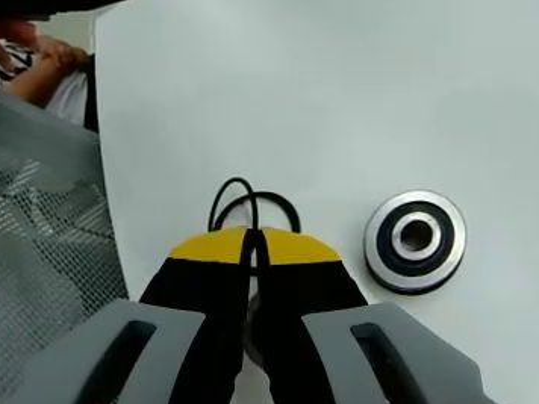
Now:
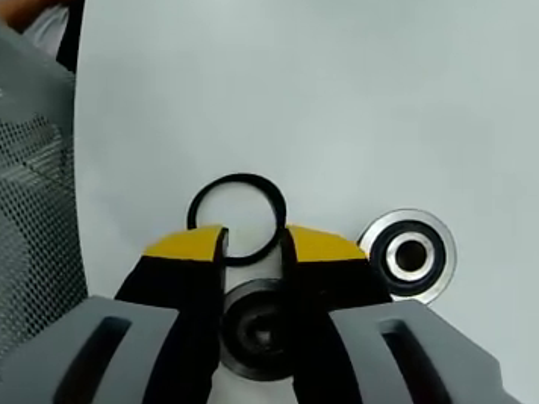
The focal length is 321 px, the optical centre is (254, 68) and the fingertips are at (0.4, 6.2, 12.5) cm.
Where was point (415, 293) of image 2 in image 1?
[425, 272]
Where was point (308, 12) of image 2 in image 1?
[297, 27]
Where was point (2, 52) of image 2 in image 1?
[29, 128]
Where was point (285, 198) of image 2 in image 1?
[294, 206]
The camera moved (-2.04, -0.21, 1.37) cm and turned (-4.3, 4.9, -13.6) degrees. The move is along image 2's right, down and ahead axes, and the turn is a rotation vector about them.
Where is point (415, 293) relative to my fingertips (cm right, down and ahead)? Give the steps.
In image 1: (425, 272)
Lens distortion: too large to triangulate
Depth ~ 8.4 cm
Right of the camera ~ 5.8 cm
Down from the camera ~ 8.1 cm
Offset = (right, down, depth) - fingertips = (5.8, 8.1, 8.4) - (0.4, 6.2, 12.5) = (5.4, 1.9, -4.1) cm
Between the fingers? no
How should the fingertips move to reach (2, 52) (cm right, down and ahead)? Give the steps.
In image 1: (29, 128)
Lens distortion: too large to triangulate
Depth ~ 17.6 cm
Right of the camera ~ -17.9 cm
Down from the camera ~ -1.2 cm
Offset = (right, down, depth) - fingertips = (-17.9, -1.2, 17.6) - (0.4, 6.2, 12.5) = (-18.3, -7.4, 5.1) cm
Between the fingers? no
